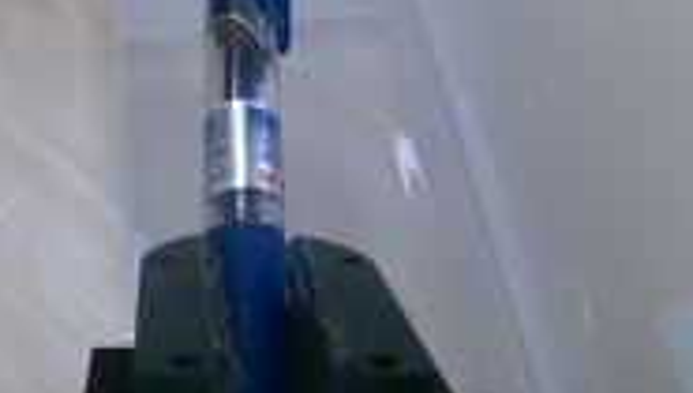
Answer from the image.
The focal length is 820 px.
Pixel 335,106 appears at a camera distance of 21 centimetres.
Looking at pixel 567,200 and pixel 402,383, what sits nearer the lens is pixel 402,383.
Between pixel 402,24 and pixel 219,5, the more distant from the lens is pixel 402,24.
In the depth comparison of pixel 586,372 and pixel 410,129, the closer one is pixel 586,372.
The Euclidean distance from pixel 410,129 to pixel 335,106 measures 2 centimetres.
